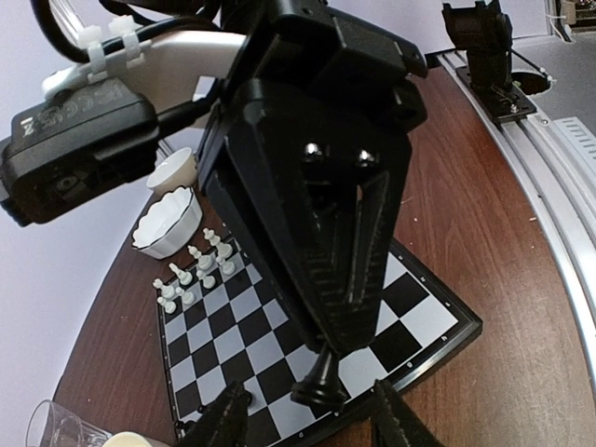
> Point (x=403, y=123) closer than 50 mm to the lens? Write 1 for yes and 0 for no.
0
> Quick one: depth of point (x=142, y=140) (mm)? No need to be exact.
about 77 mm
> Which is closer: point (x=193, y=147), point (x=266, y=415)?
point (x=266, y=415)
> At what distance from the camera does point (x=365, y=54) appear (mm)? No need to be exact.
about 82 mm
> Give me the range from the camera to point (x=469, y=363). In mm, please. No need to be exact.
about 196 mm
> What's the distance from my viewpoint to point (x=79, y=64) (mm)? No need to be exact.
about 65 mm
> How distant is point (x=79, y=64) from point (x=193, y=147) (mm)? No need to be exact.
about 812 mm
